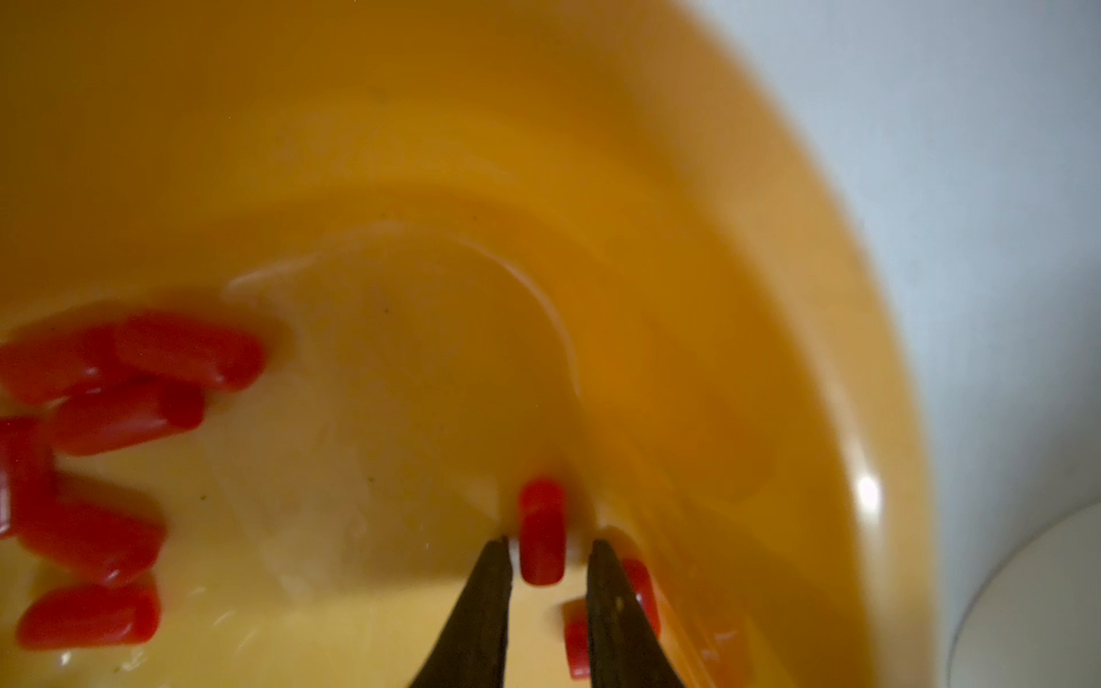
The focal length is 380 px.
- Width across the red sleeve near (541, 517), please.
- 1.1 cm
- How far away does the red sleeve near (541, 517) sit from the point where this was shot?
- 9.0 cm
